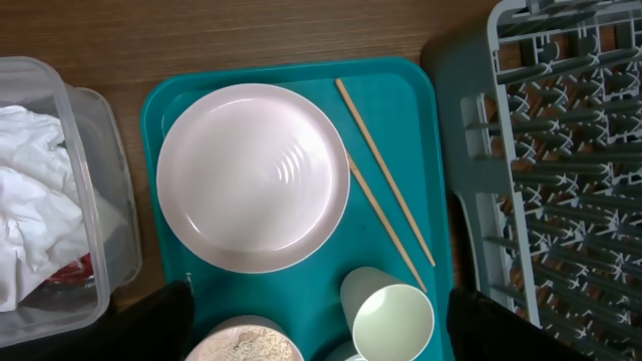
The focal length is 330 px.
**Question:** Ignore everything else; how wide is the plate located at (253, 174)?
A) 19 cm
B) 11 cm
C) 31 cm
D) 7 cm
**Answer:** A

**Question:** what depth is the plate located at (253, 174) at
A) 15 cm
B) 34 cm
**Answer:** B

